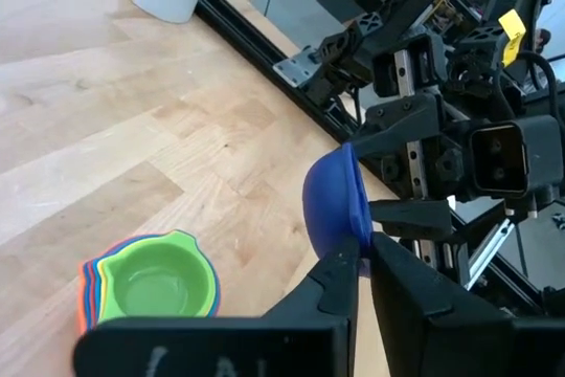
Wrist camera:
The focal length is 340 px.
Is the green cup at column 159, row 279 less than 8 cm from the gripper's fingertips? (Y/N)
N

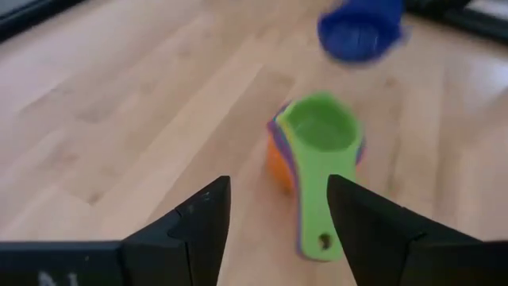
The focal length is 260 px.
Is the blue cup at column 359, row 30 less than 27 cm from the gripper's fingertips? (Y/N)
Y

